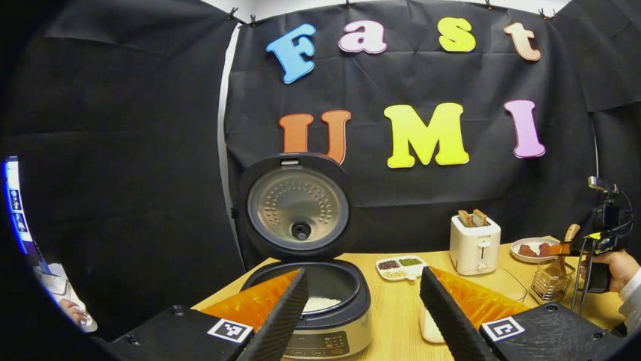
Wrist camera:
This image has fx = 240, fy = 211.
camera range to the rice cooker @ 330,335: 10.5 inches
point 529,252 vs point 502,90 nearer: Point 529,252
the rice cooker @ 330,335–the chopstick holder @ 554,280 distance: 17.0 inches
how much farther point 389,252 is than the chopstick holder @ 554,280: 25.7 inches
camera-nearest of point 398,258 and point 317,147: Point 398,258
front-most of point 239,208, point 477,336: Point 477,336
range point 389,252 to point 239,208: 26.6 inches
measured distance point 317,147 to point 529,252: 35.6 inches
